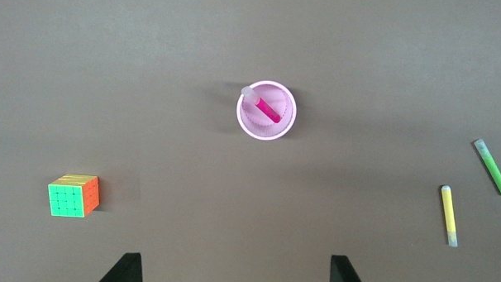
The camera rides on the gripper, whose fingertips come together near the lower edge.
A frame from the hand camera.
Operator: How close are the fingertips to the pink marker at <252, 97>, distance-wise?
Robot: Around 34.4 centimetres, I'd say.
